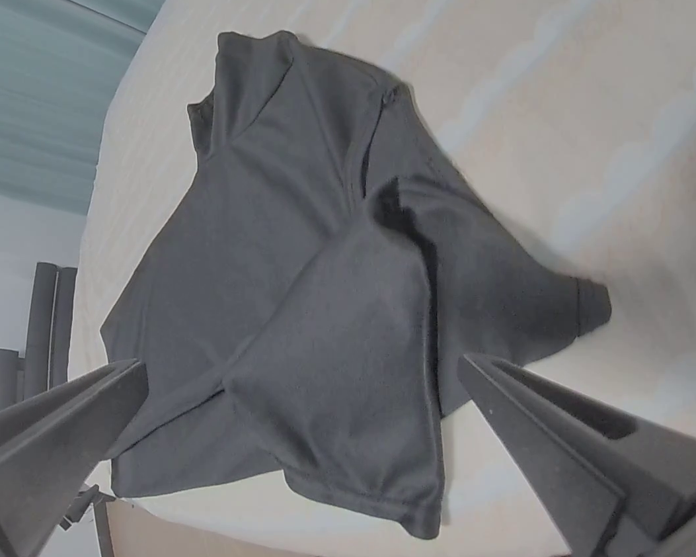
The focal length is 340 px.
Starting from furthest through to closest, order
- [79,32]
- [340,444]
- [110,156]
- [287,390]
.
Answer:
[79,32] → [110,156] → [287,390] → [340,444]

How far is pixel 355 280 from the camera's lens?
0.641ft

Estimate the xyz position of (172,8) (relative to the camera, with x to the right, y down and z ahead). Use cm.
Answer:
(-49.7, -76.4, 70.0)

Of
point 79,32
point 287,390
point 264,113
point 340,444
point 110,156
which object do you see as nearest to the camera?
point 340,444

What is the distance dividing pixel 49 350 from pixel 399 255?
247.6 cm

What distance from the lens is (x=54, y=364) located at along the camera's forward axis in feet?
5.580

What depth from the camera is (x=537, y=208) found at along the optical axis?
14.2 centimetres

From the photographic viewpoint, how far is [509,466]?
141mm

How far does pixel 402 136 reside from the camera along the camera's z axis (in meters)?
0.185

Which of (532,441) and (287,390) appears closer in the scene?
(532,441)

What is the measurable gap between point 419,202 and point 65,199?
276.0 centimetres

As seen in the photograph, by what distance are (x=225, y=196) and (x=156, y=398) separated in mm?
254

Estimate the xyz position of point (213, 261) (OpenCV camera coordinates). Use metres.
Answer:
(-0.126, -0.013, 0.309)

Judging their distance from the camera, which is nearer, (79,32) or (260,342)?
(260,342)

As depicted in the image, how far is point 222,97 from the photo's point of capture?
323mm

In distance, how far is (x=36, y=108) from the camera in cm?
121.7

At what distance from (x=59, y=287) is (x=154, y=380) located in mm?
2262

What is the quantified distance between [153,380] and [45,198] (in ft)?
8.259

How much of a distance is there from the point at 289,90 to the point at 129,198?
490mm

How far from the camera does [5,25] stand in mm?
766

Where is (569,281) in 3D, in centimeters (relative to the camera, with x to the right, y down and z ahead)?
(9.0, 0.5, 13.1)

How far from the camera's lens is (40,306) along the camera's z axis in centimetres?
173.1

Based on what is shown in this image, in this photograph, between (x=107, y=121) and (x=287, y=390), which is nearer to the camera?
(x=287, y=390)
